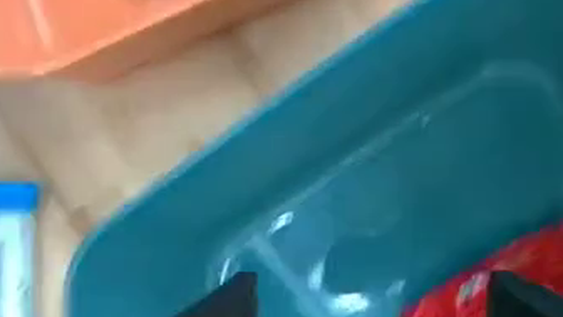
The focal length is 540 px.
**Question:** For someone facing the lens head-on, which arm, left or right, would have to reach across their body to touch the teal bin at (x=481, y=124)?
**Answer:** right

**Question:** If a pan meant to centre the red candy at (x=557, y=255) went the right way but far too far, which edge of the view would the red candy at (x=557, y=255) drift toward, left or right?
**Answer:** left

